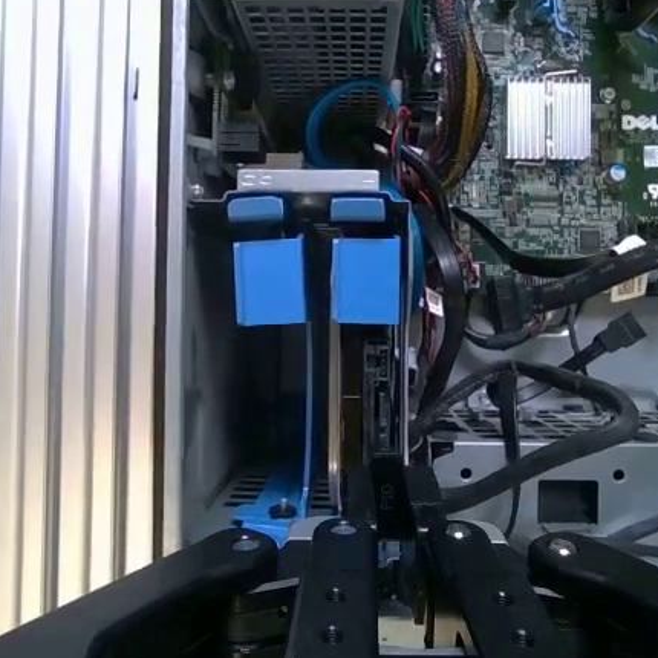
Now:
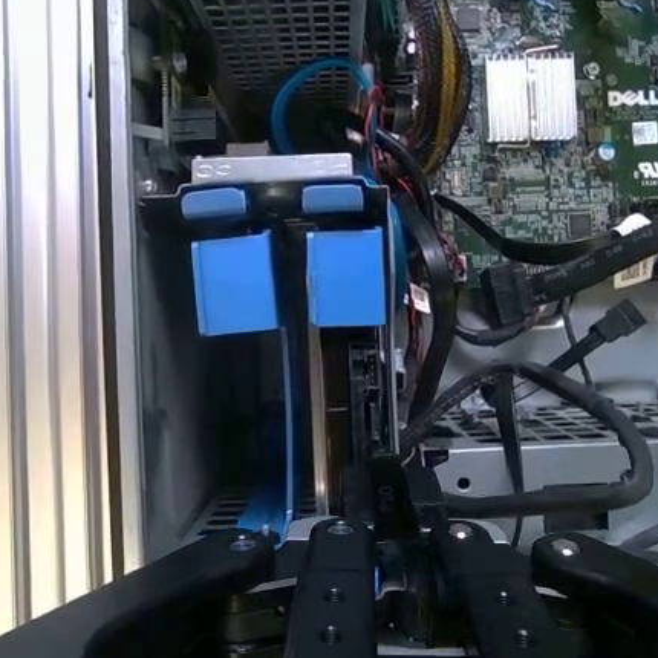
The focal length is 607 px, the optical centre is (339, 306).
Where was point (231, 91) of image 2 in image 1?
[271, 104]
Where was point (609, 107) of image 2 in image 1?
[623, 131]
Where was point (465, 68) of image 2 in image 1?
[488, 87]
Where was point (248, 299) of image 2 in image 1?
[280, 295]
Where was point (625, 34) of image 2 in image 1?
[641, 62]
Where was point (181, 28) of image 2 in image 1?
[231, 49]
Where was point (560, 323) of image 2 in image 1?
[565, 332]
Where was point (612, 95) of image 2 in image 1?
[626, 119]
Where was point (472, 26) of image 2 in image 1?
[496, 49]
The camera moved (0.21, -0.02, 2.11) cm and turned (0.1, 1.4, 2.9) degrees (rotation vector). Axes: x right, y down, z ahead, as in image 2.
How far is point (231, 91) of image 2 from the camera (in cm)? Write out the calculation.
Same point in image 1: (271, 104)
Lens distortion: small
With the camera's turn undone = (271, 104) rotated by (-0.1, -1.4, -2.9) degrees = (246, 109)
Parallax in y = 109 - 91 = 18 px
Pixels from centre = 109 - 306 = -197 px
Depth = (focal length * move down - pixels from centre * move ahead) / parallax = (607 * (-0.02) - (-197) * 2.11) / 18 = (-12.14 - (-415.67)) / 18 = 403.53 / 18 = 22.4 cm
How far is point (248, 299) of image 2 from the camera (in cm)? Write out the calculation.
Same point in image 1: (280, 295)
Lens distortion: small
With the camera's turn undone = (280, 295) rotated by (-0.1, -1.4, -2.9) degrees = (265, 299)
Parallax in x = 265 - 248 = 17 px
Pixels from centre = 265 - 339 = -74 px
Depth = (focal length * move right - pixels from centre * move ahead) / parallax = (607 * 0.21 - (-74) * 2.11) / 17 = (127.47 - (-156.14)) / 17 = 283.61 / 17 = 16.7 cm
